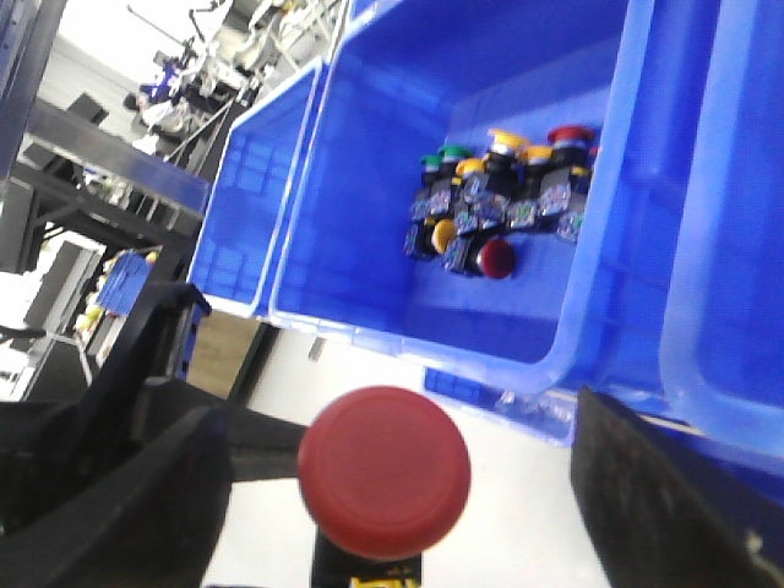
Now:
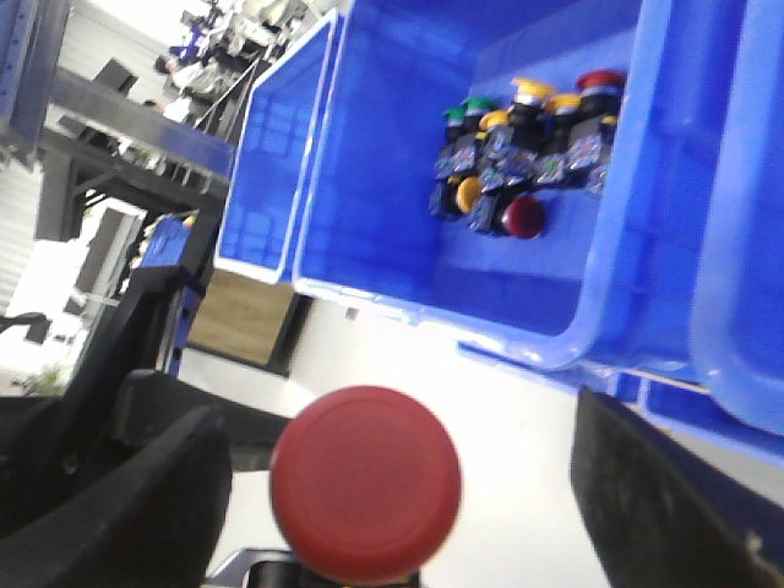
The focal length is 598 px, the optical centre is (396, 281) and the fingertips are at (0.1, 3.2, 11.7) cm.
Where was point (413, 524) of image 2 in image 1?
[429, 506]
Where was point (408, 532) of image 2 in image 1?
[425, 512]
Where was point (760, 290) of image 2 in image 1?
[722, 321]
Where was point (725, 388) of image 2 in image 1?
[691, 406]
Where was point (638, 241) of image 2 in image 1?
[610, 277]
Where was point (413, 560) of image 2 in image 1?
[429, 538]
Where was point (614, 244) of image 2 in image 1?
[590, 276]
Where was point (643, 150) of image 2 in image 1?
[616, 192]
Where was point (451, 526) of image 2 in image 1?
[461, 511]
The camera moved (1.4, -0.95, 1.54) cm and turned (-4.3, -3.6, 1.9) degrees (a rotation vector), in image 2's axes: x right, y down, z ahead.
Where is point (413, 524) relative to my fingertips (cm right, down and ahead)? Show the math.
Same point in image 1: (429, 506)
Lens distortion: small
With the camera's turn undone = (429, 506) rotated by (4.3, 3.6, -1.9) degrees = (472, 455)
Shift in y = 455 - 524 = -69 px
Pixels from centre = 455 - 281 = 174 px
Depth = (focal length * move down - pixels from centre * move ahead) / shift = (598 * (-0.95) - 174 * 1.54) / (-69) = (-568.1 - 267.96) / (-69) = -836.06 / (-69) = 12.1 cm
Right of the camera = (x - centre x) * depth / focal length = (413 - 396) * 12.1 / 598 = 0.3 cm
Down from the camera = (y - centre y) * depth / focal length = (524 - 281) * 12.1 / 598 = 4.9 cm
From the fingertips = (right, down, depth) - fingertips = (0.3, 4.9, 12.1) - (0.1, 3.2, 11.7) = (0.2, 1.7, 0.4) cm
Is that point where the fingertips would close? maybe
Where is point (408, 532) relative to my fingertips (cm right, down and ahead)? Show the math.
Same point in image 1: (425, 512)
Lens distortion: small
With the camera's turn undone = (425, 512) rotated by (4.3, 3.6, -1.9) degrees = (468, 461)
Shift in y = 461 - 532 = -71 px
Pixels from centre = 461 - 281 = 180 px
Depth = (focal length * move down - pixels from centre * move ahead) / shift = (598 * (-0.95) - 180 * 1.54) / (-71) = (-568.1 - 277.2) / (-71) = -845.3 / (-71) = 11.9 cm
Right of the camera = (x - centre x) * depth / focal length = (408 - 396) * 11.9 / 598 = 0.2 cm
Down from the camera = (y - centre y) * depth / focal length = (532 - 281) * 11.9 / 598 = 5.0 cm
From the fingertips = (right, down, depth) - fingertips = (0.2, 5.0, 11.9) - (0.1, 3.2, 11.7) = (0.1, 1.8, 0.2) cm
Is that point where the fingertips would close? maybe
